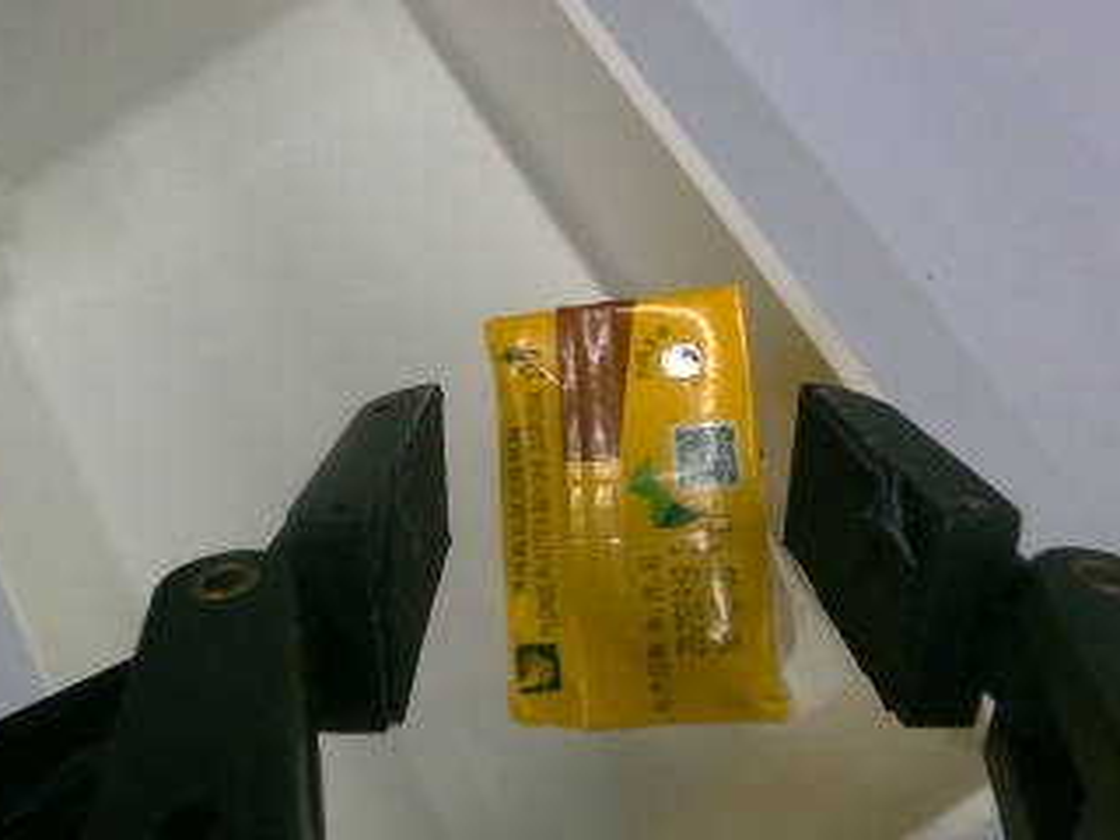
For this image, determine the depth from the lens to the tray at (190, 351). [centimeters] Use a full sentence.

The z-distance from the camera to the tray at (190, 351) is 24.4 cm.

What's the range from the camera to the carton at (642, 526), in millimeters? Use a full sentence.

Measured from the camera, the carton at (642, 526) is 109 mm away.

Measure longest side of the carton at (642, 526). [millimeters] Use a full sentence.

The true length of the carton at (642, 526), not its pixel size, is 61 mm.

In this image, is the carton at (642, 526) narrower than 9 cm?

Yes.

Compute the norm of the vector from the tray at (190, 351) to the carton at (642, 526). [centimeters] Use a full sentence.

The Euclidean distance from the tray at (190, 351) to the carton at (642, 526) measures 19.3 cm.

